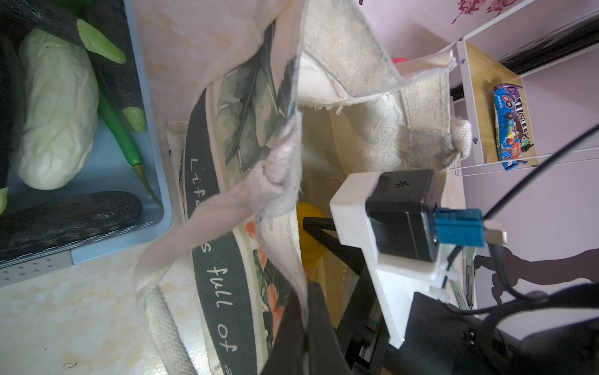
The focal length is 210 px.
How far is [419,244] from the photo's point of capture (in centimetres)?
8.8

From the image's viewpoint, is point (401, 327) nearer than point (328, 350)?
No

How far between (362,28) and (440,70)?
0.249ft

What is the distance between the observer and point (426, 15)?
45.5 cm

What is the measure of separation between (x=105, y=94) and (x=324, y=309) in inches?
11.33

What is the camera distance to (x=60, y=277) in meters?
0.201

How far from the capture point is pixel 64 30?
0.553 feet

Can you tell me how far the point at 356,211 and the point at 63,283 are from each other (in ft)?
0.947

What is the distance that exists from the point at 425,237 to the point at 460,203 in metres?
0.667

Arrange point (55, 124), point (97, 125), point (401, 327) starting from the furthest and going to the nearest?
point (97, 125)
point (55, 124)
point (401, 327)

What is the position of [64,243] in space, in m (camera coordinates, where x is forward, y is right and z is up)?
(0.185, -0.211, -0.054)

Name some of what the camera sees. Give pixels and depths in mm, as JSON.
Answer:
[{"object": "pale long cabbage", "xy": [59, 109], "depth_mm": 179}]

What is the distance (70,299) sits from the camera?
0.664 ft

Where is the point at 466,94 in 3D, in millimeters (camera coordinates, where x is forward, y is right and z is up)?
(350, 275, 132)

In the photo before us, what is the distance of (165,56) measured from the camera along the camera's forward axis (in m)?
0.268

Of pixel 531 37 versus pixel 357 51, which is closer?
pixel 357 51

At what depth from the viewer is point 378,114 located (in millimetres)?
169

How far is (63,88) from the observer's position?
0.180 metres
